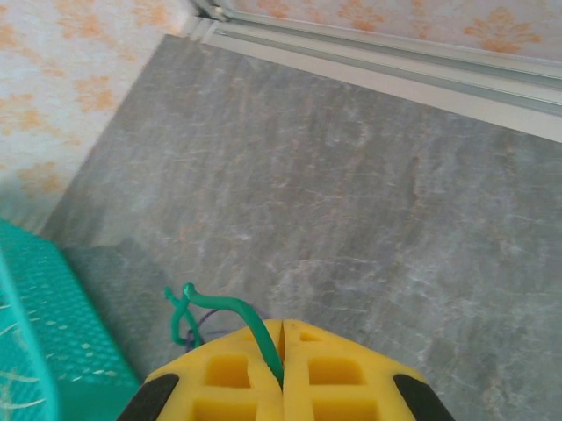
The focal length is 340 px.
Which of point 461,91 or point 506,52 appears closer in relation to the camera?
point 461,91

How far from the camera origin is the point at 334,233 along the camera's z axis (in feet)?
0.877

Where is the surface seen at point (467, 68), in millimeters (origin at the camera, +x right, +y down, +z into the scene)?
(156, -118, 289)

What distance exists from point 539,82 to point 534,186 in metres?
0.099

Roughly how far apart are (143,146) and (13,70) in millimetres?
169

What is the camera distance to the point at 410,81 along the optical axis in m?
0.285

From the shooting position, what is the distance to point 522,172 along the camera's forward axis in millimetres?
217

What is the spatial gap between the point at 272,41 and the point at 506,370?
38.6cm

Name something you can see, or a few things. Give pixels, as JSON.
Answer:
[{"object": "green cable", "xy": [237, 307]}]

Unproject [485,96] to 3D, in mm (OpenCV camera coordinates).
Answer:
(149, -83, 253)

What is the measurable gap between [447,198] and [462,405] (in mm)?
126

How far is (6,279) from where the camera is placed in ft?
0.929

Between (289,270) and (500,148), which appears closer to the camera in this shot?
(500,148)

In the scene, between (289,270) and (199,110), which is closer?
(289,270)

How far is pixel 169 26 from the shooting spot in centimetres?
50.5

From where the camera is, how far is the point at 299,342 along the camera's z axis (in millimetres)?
77

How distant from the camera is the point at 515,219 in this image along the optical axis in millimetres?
210

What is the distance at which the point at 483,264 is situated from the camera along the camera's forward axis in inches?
8.31
